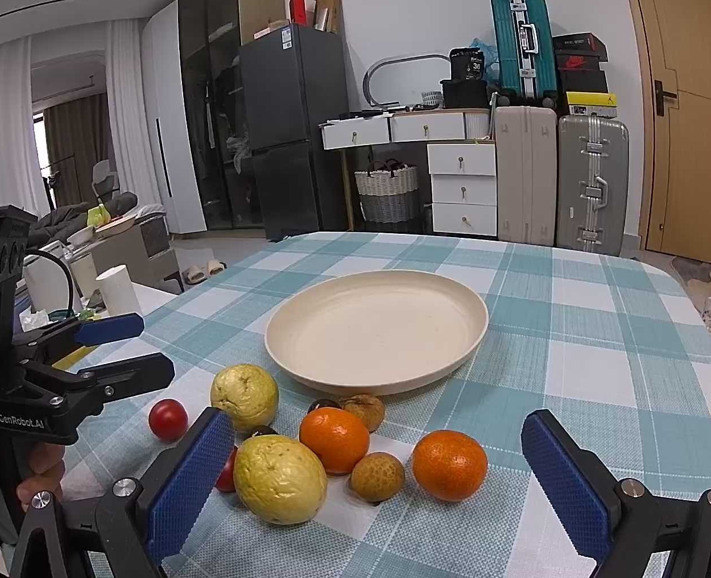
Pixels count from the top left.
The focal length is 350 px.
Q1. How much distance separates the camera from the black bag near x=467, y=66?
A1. It's 154.8 centimetres away.

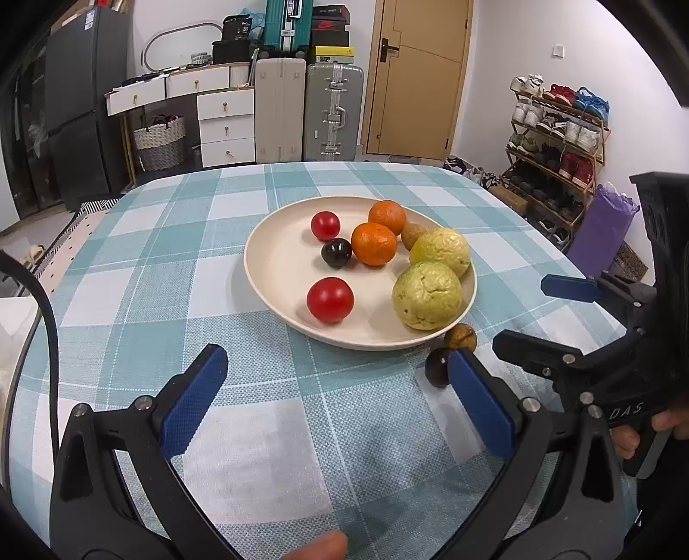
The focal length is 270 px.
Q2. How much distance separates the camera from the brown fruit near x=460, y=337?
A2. It's 18.4 centimetres away.

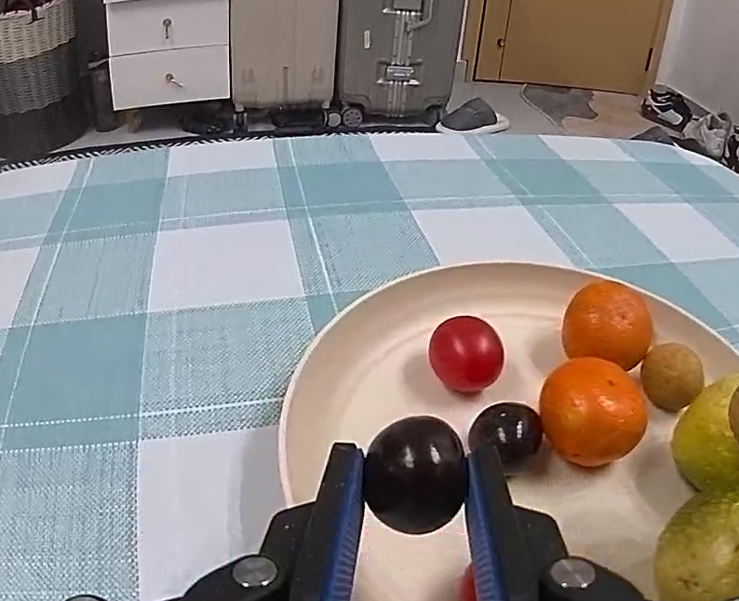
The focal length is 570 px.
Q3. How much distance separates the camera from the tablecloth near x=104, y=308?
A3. It's 29.7 centimetres away.

